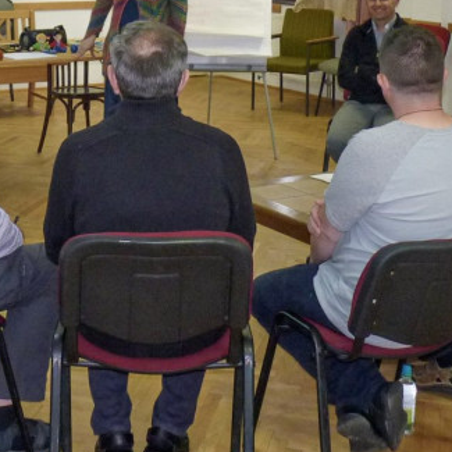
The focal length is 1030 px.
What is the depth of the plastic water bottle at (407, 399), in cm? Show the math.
Edges: (405, 363), (413, 431)
Actual size ≈ 19.0 cm
Apparent size = √((413 - 405)² + (431 - 363)²) = 68 px
Distance from the camera = focal length × actual size / apparent size = 1030 × 19.0 / 68 = 287.8 cm
